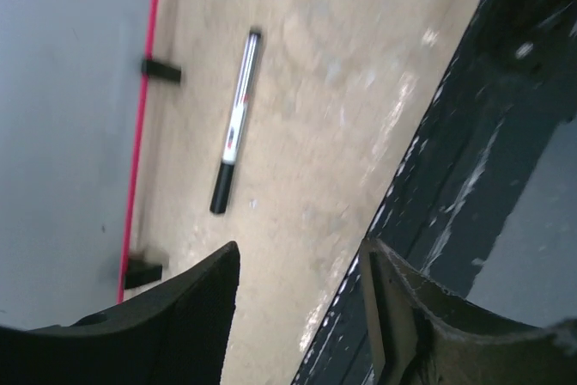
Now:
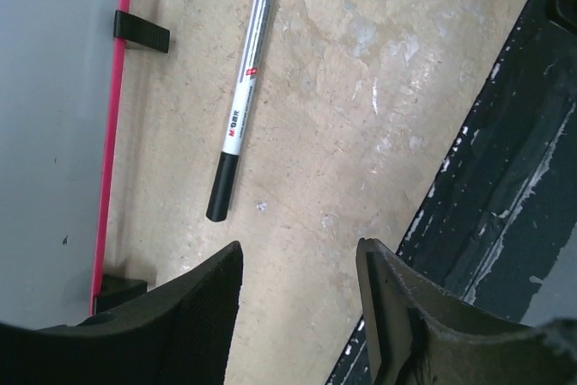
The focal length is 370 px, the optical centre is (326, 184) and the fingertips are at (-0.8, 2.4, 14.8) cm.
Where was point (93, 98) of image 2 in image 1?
[125, 120]
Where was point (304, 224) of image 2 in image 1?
[287, 217]
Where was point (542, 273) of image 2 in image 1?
[483, 256]
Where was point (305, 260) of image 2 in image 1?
[289, 247]
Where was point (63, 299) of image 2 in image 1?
[98, 276]
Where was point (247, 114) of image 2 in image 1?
[241, 131]
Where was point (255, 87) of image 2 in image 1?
[247, 109]
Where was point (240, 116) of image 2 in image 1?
[236, 132]
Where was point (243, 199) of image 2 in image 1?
[238, 197]
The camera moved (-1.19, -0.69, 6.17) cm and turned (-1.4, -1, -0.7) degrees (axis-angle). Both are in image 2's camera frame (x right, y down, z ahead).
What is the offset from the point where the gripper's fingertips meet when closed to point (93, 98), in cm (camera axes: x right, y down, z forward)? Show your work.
Match in image 1: (125, 120)
Lens distortion: small
Corrected for the turn = (125, 120) rotated by (1.4, 1, 0.7) degrees = (133, 109)
Shift in x = 133 - 93 = 40 px
Pixels from centre = 133 - 326 = -193 px
Depth = (focal length * move right - pixels from centre * move ahead) / shift = (370 * (-1.19) - (-193) * 6.17) / 40 = (-440.3 - (-1190.81)) / 40 = 750.51 / 40 = 18.8 cm
Right of the camera ≈ -12.0 cm
Down from the camera ≈ -4.4 cm
Offset = (right, down, depth) - fingertips = (-12.0, -4.4, 18.8) - (-0.8, 2.4, 14.8) = (-11.2, -6.8, 4.0) cm
Between the fingers? no
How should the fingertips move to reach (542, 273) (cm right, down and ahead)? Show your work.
Match in image 1: (483, 256)
Lens distortion: small
Corrected for the turn = (483, 256) rotated by (1.4, 1, 0.7) degrees = (489, 249)
Shift in x = 489 - 542 = -53 px
Pixels from centre = 489 - 326 = 163 px
Depth = (focal length * move right - pixels from centre * move ahead) / shift = (370 * (-1.19) - 163 * 6.17) / (-53) = (-440.3 - 1005.71) / (-53) = -1446.01 / (-53) = 27.3 cm
Right of the camera ≈ 16.1 cm
Down from the camera ≈ 6.7 cm
Offset = (right, down, depth) - fingertips = (16.1, 6.7, 27.3) - (-0.8, 2.4, 14.8) = (16.9, 4.3, 12.5) cm
Between the fingers? no
